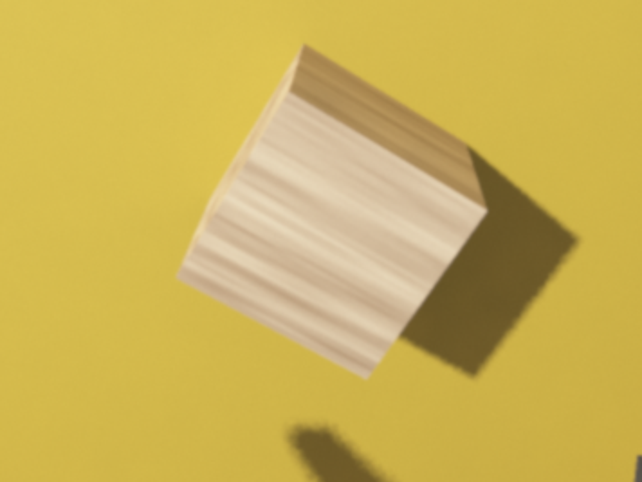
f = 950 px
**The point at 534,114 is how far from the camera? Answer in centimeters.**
14.4 cm

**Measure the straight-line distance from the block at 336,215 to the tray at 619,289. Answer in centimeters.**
6.0 cm

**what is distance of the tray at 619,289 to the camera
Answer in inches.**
6.1 in

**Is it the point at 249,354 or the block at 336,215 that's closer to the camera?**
The block at 336,215

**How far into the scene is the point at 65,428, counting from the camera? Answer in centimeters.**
17.0 cm

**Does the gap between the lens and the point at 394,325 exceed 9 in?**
No

